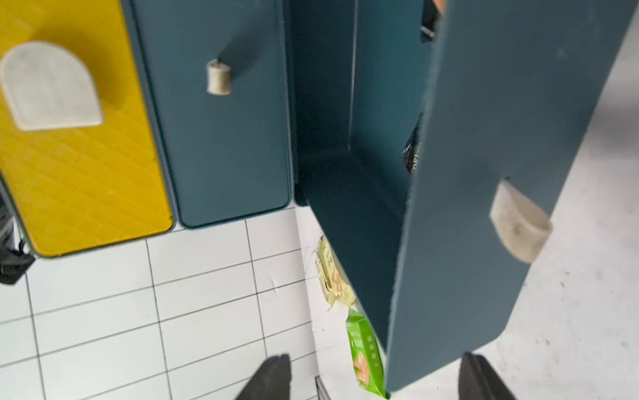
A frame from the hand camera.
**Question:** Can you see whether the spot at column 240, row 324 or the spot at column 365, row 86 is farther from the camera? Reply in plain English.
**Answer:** As for the spot at column 240, row 324 and the spot at column 365, row 86, the farther away is the spot at column 240, row 324.

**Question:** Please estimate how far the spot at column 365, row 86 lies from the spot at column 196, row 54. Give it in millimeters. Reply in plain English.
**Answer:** The estimated distance from the spot at column 196, row 54 to the spot at column 365, row 86 is 113 mm.

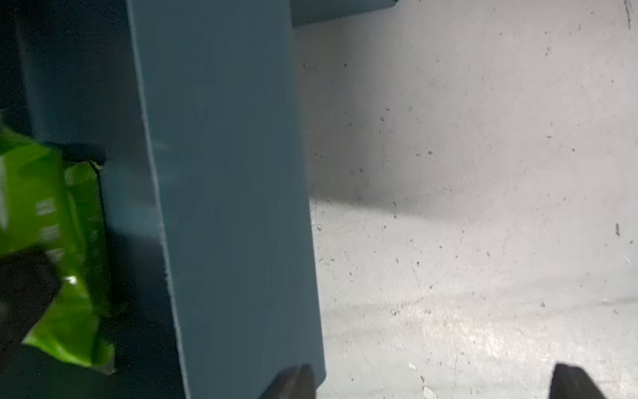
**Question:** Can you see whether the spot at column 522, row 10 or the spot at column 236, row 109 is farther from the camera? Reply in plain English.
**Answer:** As for the spot at column 522, row 10 and the spot at column 236, row 109, the farther away is the spot at column 522, row 10.

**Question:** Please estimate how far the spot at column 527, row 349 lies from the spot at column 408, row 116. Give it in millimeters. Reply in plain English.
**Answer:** The estimated distance from the spot at column 408, row 116 to the spot at column 527, row 349 is 118 mm.

